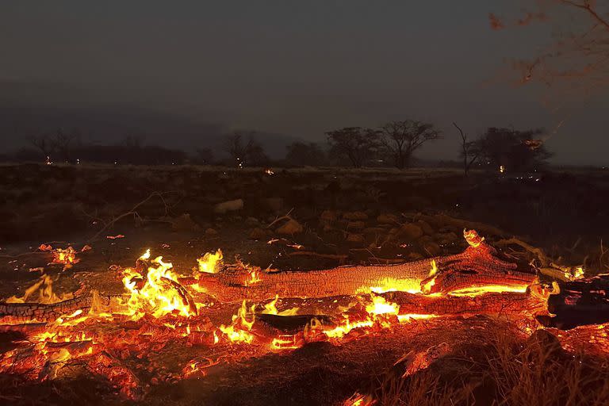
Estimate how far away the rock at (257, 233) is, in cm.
780.1
